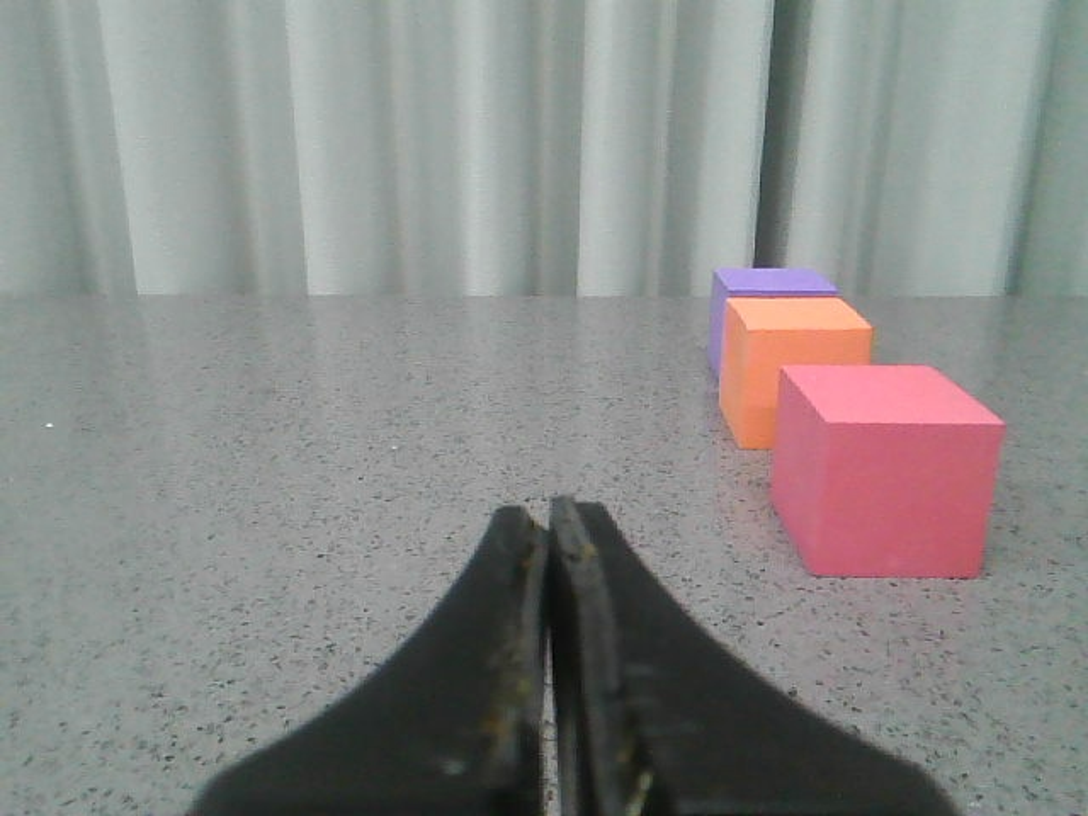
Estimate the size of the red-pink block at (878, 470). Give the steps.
Actual size ≈ 8.2 cm
Edge pixels: (772, 468), (995, 473)
Size in the image = √((995 − 772)² + (473 − 468)²) = 223 px
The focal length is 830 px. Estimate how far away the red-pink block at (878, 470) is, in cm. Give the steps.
Depth = focal length × actual size / size in the image = 830 × 8.2 / 223 = 30.5 cm
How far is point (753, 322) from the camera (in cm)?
40.2
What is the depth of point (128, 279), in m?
0.741
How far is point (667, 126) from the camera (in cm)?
70.0
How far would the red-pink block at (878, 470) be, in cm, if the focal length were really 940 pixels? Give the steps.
Depth = focal length × actual size / size in the image = 940 × 8.2 / 223 = 34.6 cm
